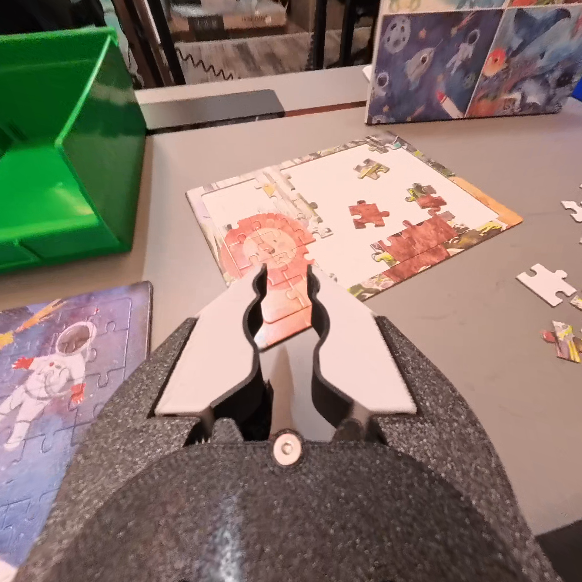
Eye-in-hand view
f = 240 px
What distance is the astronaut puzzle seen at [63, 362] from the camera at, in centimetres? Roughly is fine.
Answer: It's 18 cm away.
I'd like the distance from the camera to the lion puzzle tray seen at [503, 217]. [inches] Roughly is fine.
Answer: The lion puzzle tray seen at [503, 217] sits about 10 in away.
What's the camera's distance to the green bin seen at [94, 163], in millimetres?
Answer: Roughly 193 mm from the viewpoint.
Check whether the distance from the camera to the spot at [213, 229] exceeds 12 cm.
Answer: Yes
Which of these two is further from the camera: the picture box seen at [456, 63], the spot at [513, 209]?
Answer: The picture box seen at [456, 63] is more distant.
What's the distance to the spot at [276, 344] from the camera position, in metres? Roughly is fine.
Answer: Maybe 0.19 m.
